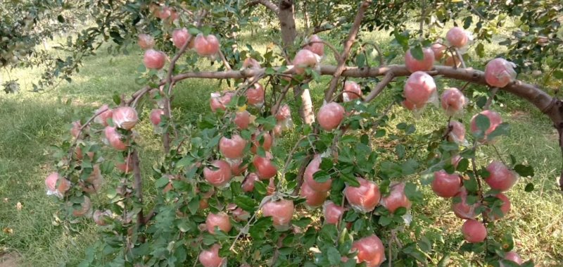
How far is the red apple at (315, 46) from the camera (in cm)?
104.7
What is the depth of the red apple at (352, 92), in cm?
106.5
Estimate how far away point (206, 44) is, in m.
1.062
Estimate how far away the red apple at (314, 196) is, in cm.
82.3
